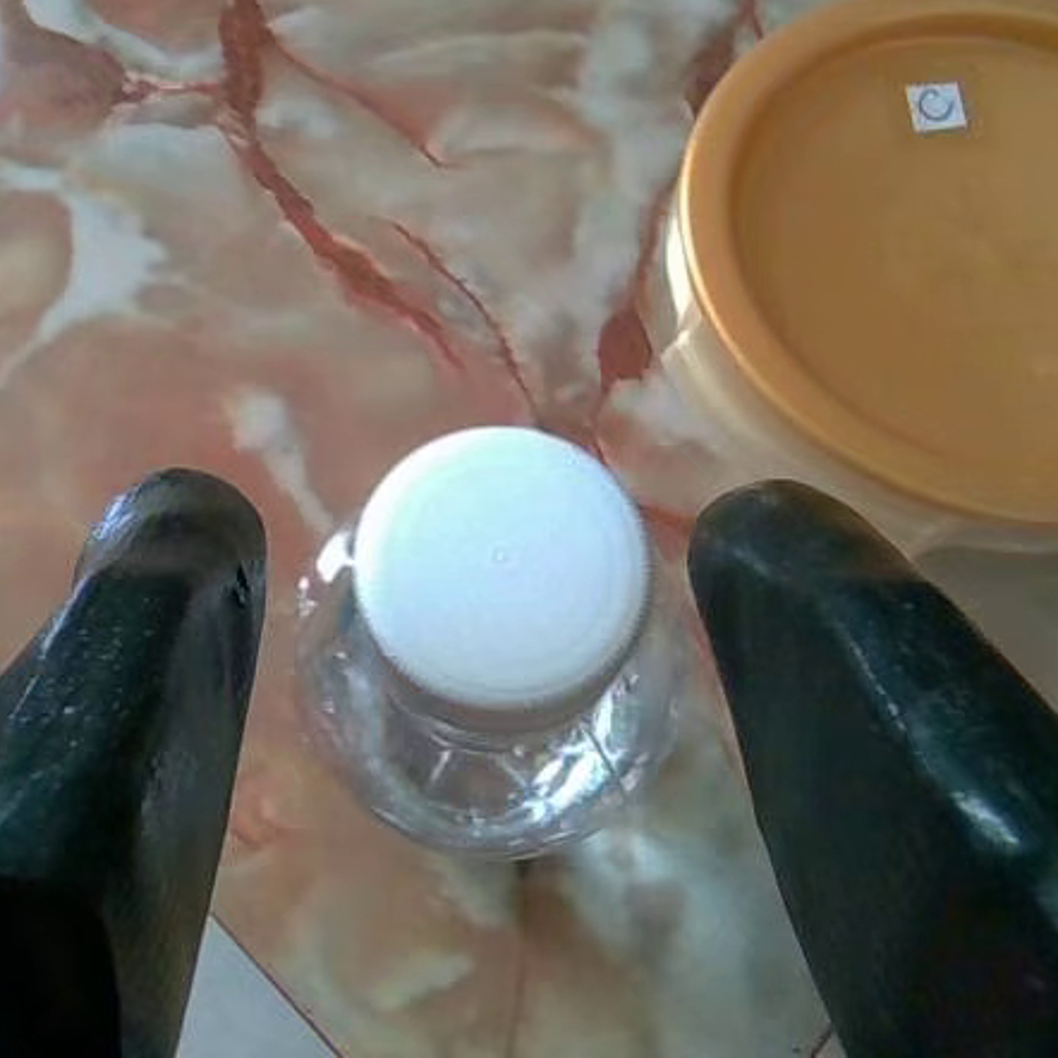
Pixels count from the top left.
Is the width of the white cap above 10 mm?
yes
